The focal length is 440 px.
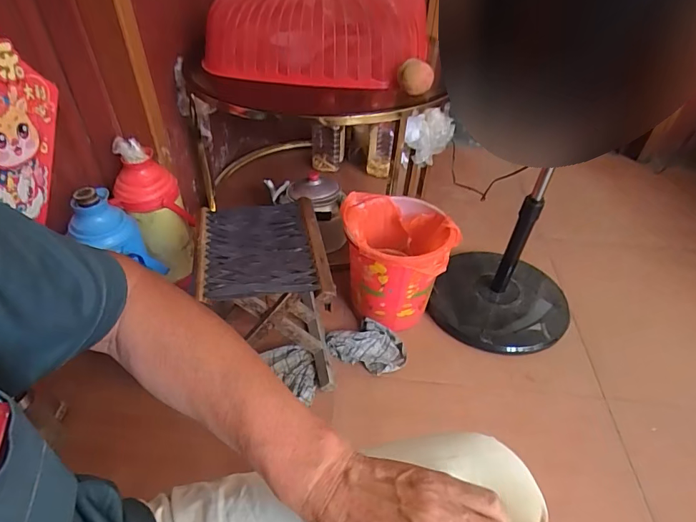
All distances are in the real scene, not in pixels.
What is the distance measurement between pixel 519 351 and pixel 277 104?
853mm

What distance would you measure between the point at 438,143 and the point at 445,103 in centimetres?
10.5

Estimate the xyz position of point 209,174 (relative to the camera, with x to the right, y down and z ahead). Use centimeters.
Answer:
(-43.0, -26.2, 135.6)

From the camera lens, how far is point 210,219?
909 mm

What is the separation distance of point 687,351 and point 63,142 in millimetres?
1572

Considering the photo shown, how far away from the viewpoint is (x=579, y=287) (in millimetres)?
1289

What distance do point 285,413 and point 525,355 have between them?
87.0cm

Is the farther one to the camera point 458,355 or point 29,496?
point 458,355

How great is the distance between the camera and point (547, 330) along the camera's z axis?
4.118 ft

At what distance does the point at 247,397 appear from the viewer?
0.320 meters

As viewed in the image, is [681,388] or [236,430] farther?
[681,388]

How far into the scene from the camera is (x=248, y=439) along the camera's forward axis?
12.32 inches

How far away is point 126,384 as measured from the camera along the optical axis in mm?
870

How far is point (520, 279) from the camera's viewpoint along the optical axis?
124.7 cm

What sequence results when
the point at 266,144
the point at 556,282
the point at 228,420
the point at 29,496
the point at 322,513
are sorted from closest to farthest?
the point at 29,496 → the point at 322,513 → the point at 228,420 → the point at 556,282 → the point at 266,144

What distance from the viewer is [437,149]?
1113 mm

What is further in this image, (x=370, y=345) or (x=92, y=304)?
(x=370, y=345)

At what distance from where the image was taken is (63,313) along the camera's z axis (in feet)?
0.916

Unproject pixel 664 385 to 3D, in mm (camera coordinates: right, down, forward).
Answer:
(741, 297, 1063)

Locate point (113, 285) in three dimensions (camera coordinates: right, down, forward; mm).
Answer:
(-178, 19, 322)

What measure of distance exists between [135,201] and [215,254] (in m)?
0.287

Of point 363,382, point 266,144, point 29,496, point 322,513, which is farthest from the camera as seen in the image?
point 266,144

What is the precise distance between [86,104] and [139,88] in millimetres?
118
